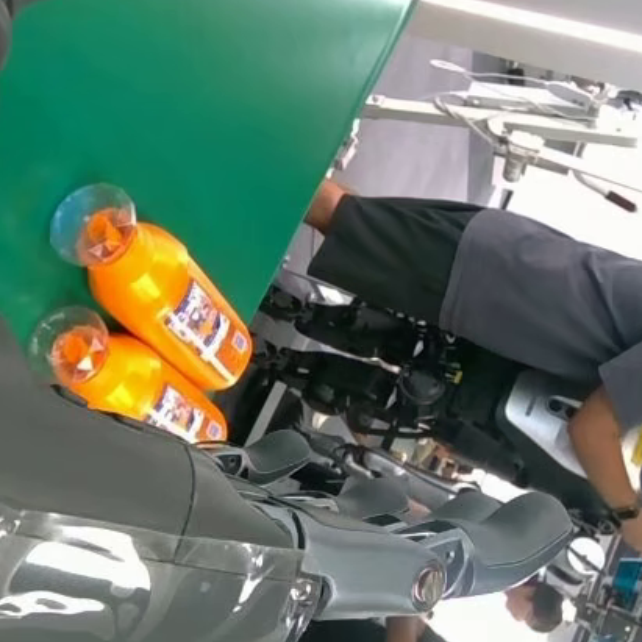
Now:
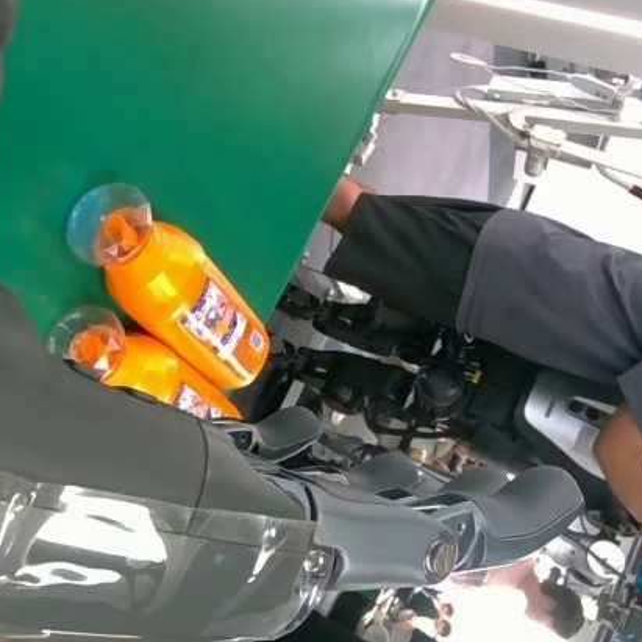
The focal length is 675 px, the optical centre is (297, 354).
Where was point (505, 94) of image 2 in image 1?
[484, 100]
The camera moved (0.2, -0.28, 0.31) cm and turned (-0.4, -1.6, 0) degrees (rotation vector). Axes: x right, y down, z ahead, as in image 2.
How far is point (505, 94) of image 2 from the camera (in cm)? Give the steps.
In image 1: (484, 100)
Lens distortion: small
Without the rotation = (484, 100) rotated by (0.4, 1.6, 0) degrees = (505, 92)
Disparity in y = 92 - 94 = -2 px, too small to triangulate
Estimated depth ≈ 144.2 cm
